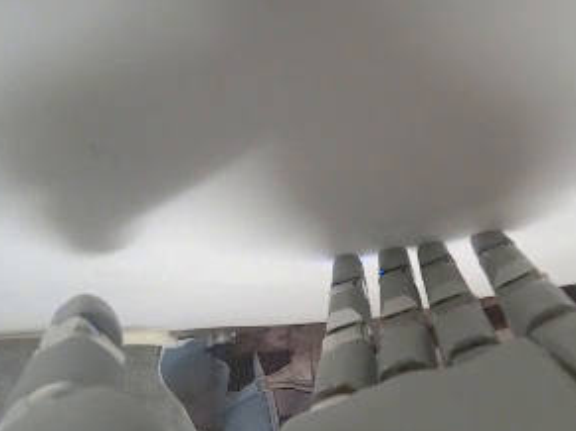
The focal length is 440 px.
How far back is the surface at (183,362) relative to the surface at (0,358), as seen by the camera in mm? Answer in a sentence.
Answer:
That's about 209 millimetres.
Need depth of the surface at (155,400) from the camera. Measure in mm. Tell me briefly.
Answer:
Roughly 951 millimetres from the viewpoint.
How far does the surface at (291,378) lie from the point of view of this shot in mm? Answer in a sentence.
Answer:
Its depth is about 891 millimetres.
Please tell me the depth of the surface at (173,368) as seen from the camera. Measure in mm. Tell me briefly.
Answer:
Depth: 1005 millimetres.
